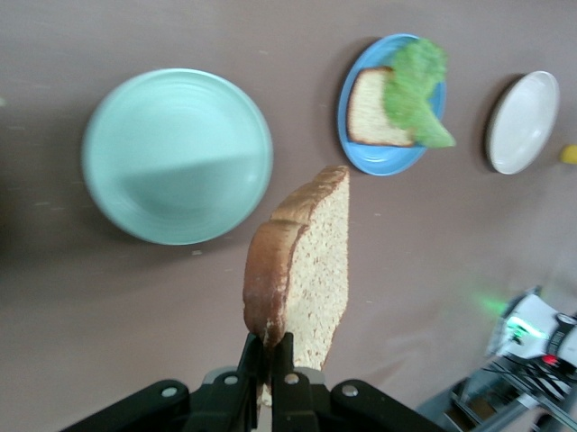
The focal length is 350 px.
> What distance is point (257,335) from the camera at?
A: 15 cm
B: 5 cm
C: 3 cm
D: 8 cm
A
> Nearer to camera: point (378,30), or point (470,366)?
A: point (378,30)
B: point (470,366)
A
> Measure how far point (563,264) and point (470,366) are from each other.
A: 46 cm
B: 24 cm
A
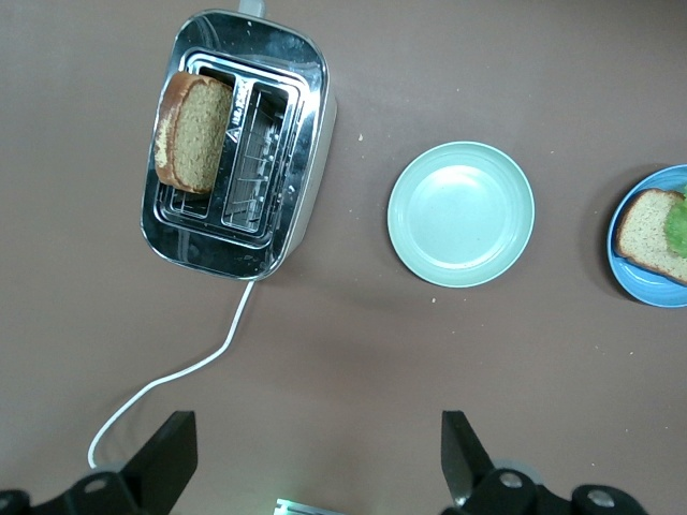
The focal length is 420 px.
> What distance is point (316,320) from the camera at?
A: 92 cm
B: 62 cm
B
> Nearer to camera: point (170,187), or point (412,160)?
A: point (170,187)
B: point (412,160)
A
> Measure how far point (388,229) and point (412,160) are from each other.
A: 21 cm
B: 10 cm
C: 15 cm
B
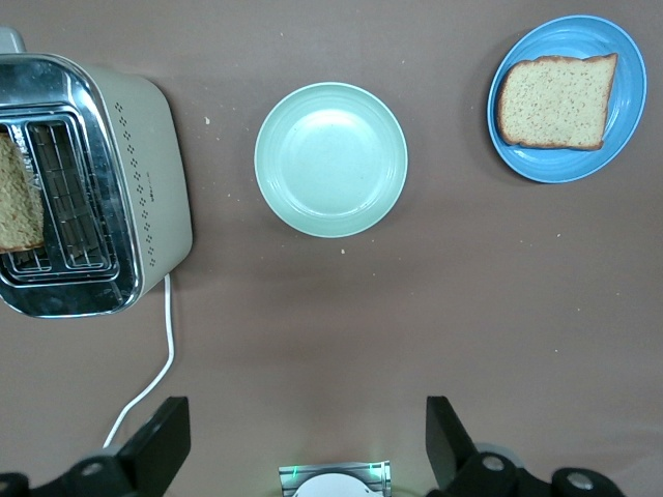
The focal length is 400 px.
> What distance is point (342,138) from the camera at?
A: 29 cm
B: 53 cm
B
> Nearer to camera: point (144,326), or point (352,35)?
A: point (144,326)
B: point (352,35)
B
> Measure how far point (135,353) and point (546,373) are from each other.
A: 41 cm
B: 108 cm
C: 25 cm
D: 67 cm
D
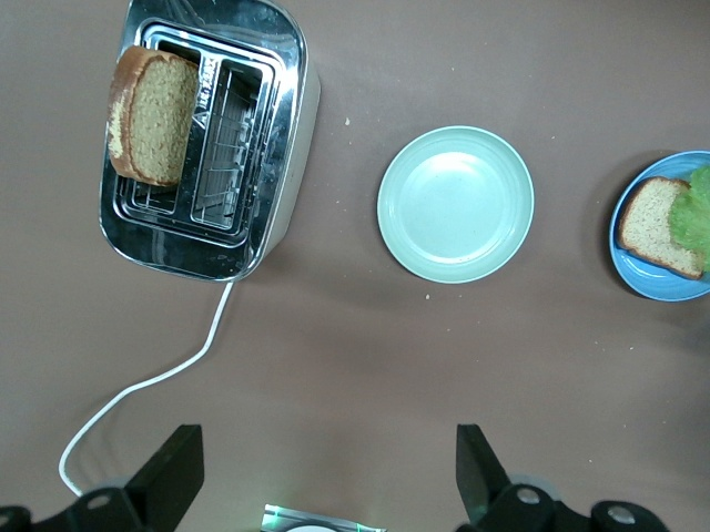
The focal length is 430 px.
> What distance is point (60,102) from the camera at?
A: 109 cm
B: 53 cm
B
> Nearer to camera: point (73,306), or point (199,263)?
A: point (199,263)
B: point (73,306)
A
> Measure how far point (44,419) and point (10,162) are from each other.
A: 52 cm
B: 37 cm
B
